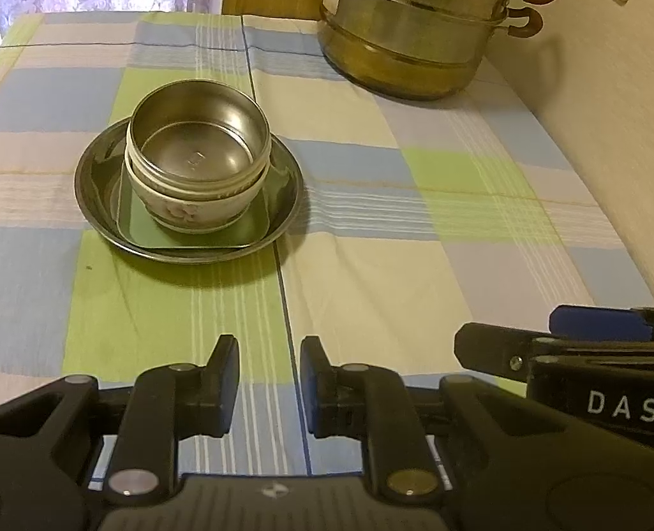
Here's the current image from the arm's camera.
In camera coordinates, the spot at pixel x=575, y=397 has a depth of 4.6 in.
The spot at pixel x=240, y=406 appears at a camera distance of 13.3 in.
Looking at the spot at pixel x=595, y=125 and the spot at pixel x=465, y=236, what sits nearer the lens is the spot at pixel x=465, y=236.
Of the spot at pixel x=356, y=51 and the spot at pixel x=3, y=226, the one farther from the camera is the spot at pixel x=356, y=51.
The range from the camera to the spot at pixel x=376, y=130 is 23.4 in.
